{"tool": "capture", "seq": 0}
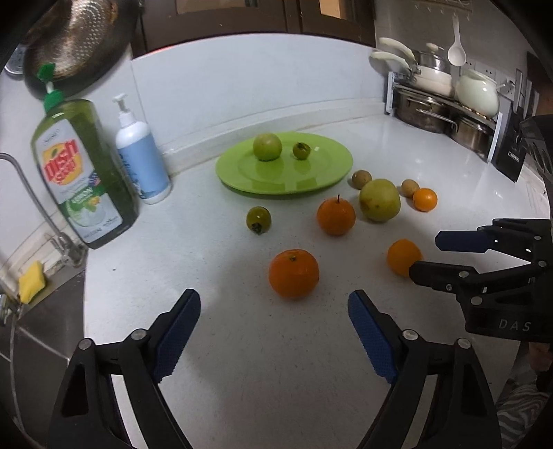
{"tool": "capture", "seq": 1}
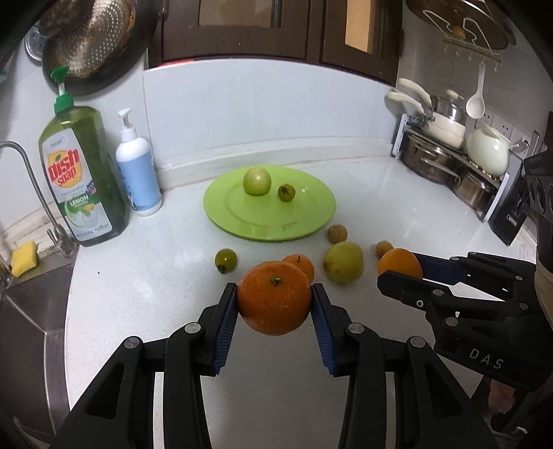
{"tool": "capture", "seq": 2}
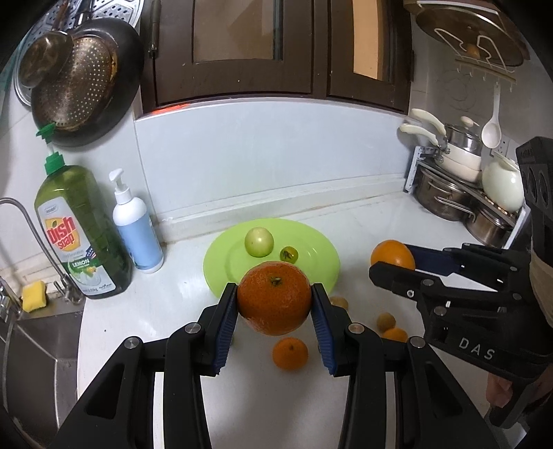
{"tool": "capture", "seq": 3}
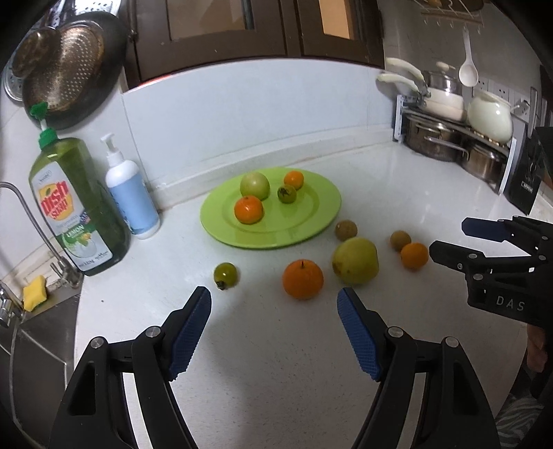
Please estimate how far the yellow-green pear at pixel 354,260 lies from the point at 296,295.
The yellow-green pear at pixel 354,260 and the point at 296,295 sit about 6.6 centimeters from each other.

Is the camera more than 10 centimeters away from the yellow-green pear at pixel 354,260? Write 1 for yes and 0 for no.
1

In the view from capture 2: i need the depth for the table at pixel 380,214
The estimated depth of the table at pixel 380,214 from the camera is 49.8 centimeters.

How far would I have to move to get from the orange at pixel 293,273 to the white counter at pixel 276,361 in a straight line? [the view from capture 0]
Taking depth into account, the orange at pixel 293,273 and the white counter at pixel 276,361 are 7.1 centimeters apart.

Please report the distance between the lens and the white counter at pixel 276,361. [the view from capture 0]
Along the camera's viewing axis, the white counter at pixel 276,361 is 14.1 centimeters out.

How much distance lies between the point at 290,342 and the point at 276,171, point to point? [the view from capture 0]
The point at 276,171 lies at a distance from the point at 290,342 of about 25.4 centimeters.

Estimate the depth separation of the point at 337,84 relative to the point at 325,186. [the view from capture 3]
The depth of the point at 337,84 minus the depth of the point at 325,186 comes out to 6.8 centimeters.

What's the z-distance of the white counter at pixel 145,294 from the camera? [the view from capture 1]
Measured from the camera, the white counter at pixel 145,294 is 22.0 centimeters away.

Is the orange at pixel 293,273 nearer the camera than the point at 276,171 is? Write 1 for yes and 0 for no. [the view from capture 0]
1

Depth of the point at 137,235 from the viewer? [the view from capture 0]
The distance between the lens and the point at 137,235 is 26.1 centimeters.

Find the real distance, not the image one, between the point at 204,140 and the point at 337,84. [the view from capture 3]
The segment joining the point at 204,140 and the point at 337,84 has a length of 35.3 centimeters.

